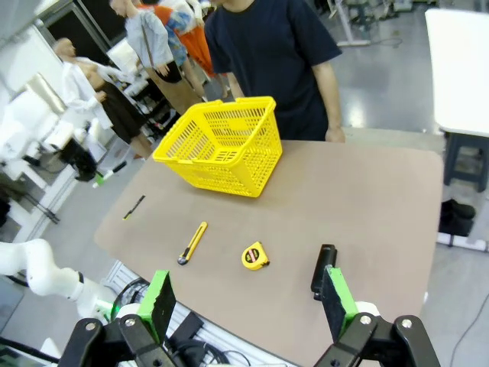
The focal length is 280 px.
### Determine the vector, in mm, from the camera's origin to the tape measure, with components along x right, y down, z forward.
[23, 162, 650]

